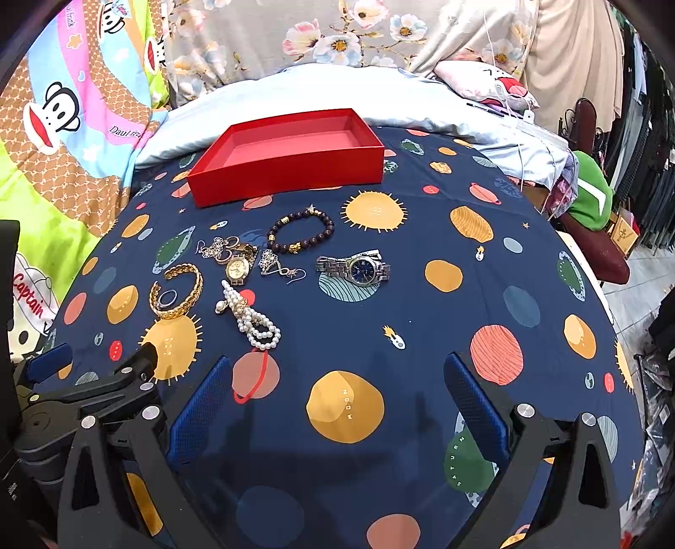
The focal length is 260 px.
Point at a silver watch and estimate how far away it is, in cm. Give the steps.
Pixel: (364, 269)
Opposite edges: (325, 273), (389, 265)
Apparent span = sqrt((389 - 325)^2 + (273 - 265)^2) = 64 px
Real span: about 5.3 cm
Depth = focal length * real span / apparent span = 260 * 5.3 / 64 = 21.5 cm
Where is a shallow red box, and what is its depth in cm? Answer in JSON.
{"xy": [322, 158], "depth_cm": 26.8}
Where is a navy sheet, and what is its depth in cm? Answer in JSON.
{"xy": [291, 468], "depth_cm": 12.3}
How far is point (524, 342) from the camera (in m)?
0.163
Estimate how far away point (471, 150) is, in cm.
41.0
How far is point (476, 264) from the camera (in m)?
0.217
